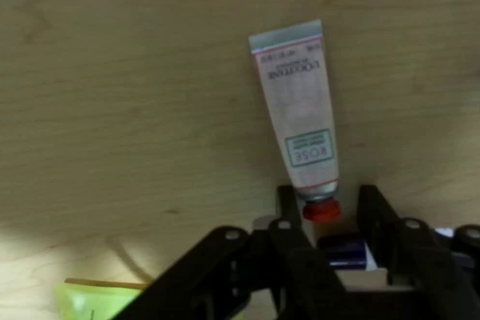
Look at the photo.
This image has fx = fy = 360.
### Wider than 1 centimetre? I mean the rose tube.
yep

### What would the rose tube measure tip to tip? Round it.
The true length of the rose tube, not its pixel size, is 9 centimetres.

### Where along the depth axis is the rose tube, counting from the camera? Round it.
The rose tube appears at a camera distance of 15 centimetres.

